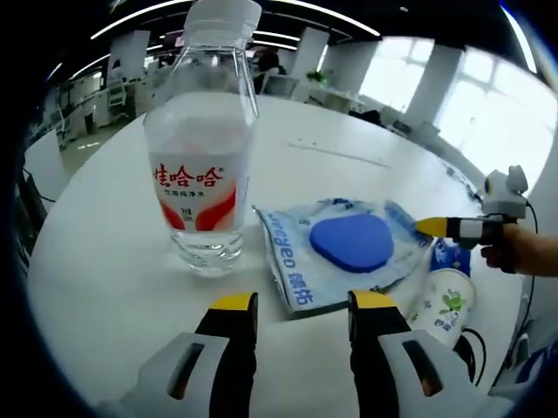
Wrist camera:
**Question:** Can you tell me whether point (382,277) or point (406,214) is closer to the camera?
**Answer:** point (382,277)

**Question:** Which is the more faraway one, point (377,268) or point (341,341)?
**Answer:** point (377,268)

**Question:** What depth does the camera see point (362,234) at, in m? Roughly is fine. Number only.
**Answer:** 0.20

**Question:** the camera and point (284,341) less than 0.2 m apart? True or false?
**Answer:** true

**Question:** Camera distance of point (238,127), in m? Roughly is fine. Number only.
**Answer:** 0.07

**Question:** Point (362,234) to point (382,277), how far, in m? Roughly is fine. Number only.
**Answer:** 0.05

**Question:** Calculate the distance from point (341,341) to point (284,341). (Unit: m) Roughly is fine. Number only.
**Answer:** 0.05

